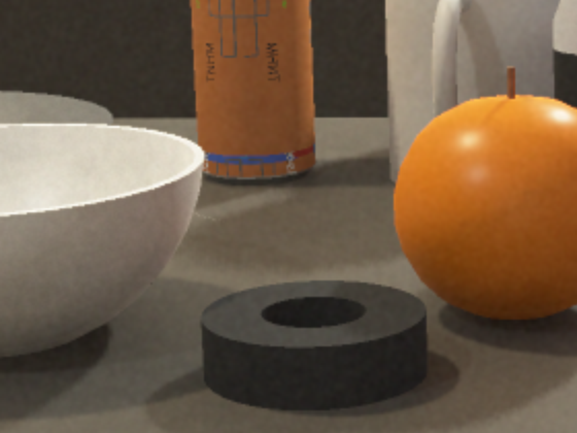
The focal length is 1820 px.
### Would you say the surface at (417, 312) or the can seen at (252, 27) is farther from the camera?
the can seen at (252, 27)

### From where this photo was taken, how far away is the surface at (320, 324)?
0.570m

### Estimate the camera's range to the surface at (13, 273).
0.541m

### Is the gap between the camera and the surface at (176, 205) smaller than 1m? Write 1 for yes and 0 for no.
1

